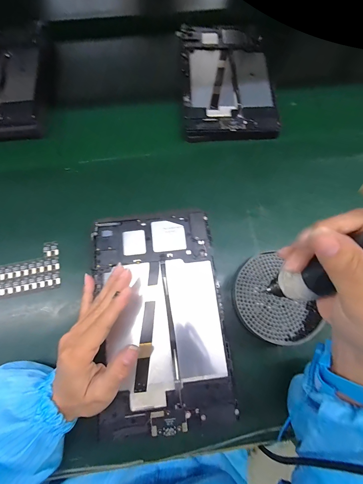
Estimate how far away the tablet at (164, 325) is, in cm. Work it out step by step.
Opposite edges: (145, 216), (171, 436)
Physical size ≈ 26.1 cm
Size in the image = √((171 - 145)² + (436 - 216)²) = 222 px
Focal length ≈ 230 px
Distance = focal length × physical size / size in the image = 230 × 26.1 / 222 = 27.0 cm
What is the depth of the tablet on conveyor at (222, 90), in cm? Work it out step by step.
Opposite edges: (228, 26), (228, 140)
Physical size ≈ 19.8 cm
Size in the image = 140 - 26 = 114 px
Distance = focal length × physical size / size in the image = 230 × 19.8 / 114 = 39.9 cm
